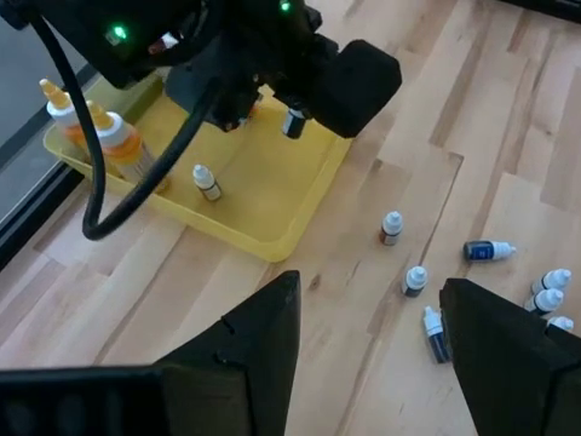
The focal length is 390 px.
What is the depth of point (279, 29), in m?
0.25
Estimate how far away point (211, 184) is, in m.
0.38
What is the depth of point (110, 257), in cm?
37.8
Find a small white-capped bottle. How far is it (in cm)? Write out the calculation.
Pixel: (556, 280)
Opposite edges: (534, 282), (571, 279)
Span in pixels = √((571 - 534)² + (282 - 279)²) = 37 px
Real span ≈ 3.3 cm
Depth = focal length × real span / span in pixels = 390 × 3.3 / 37 = 34.8 cm
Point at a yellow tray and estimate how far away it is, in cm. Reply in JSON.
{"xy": [272, 170], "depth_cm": 42.2}
